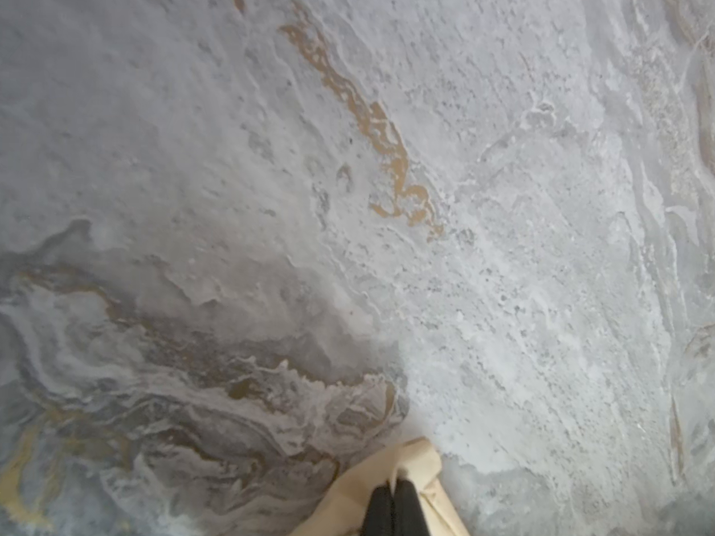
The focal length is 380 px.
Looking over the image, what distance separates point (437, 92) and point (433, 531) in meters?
0.12

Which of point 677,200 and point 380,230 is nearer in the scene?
point 380,230

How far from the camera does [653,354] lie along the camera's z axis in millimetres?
180

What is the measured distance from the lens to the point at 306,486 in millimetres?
114

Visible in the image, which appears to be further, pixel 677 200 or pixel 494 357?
pixel 677 200

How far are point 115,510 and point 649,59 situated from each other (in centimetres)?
24.9

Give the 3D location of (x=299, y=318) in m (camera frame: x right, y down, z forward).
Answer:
(-0.016, 0.014, 0.111)

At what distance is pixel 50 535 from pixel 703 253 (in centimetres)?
28.6

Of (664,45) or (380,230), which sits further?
(664,45)

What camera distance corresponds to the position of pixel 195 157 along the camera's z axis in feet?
0.33

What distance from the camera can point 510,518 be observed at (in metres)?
0.15

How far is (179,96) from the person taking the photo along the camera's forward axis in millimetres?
97

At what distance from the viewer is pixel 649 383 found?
0.592ft

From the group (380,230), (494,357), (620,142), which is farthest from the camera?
(620,142)

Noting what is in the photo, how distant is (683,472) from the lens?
0.654 ft

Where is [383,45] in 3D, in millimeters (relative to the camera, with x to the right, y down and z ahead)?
(8, -62, 116)

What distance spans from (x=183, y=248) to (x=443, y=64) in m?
0.09

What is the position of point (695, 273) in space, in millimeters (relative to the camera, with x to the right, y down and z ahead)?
(184, 3, 191)

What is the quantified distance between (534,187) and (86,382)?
149 mm

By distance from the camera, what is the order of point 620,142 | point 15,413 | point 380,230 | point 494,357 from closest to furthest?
point 15,413 < point 380,230 < point 494,357 < point 620,142

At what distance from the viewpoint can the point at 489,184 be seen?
134 millimetres

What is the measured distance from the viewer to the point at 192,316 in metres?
0.10

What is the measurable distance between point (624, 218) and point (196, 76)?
0.17 meters
